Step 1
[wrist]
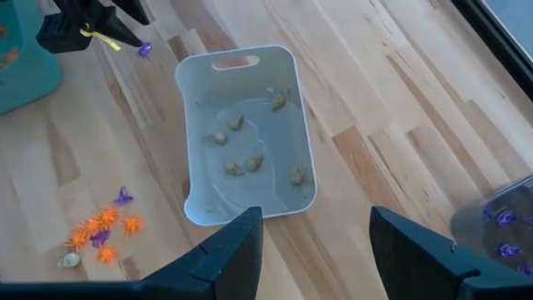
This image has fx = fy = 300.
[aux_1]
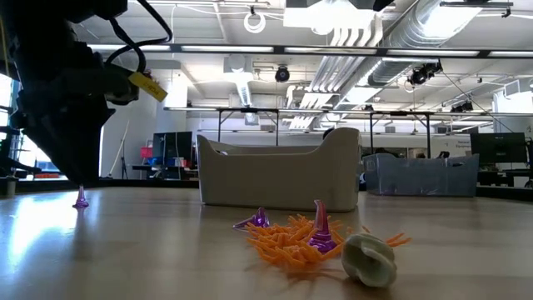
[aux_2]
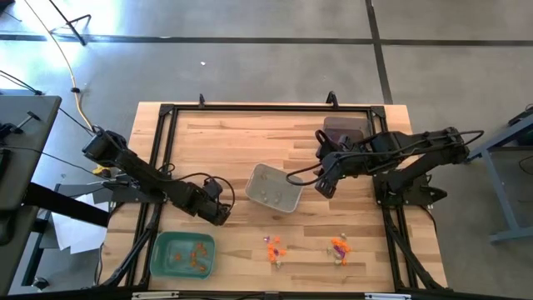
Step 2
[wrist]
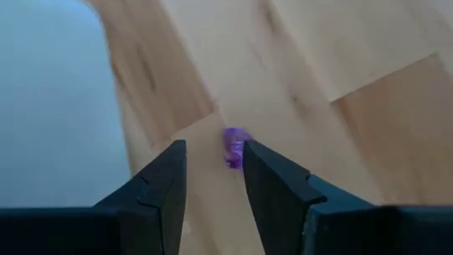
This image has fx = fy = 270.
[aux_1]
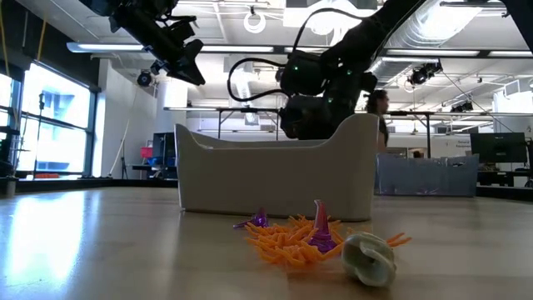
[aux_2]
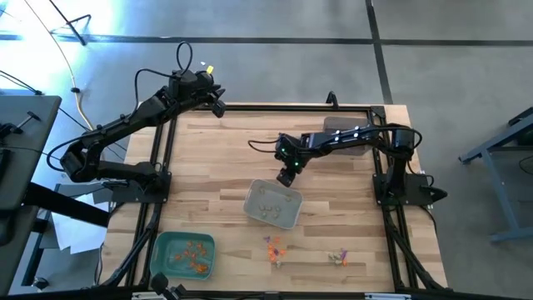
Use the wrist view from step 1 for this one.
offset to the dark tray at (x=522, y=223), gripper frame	11 inches right, 6 inches down, 9 inches forward.
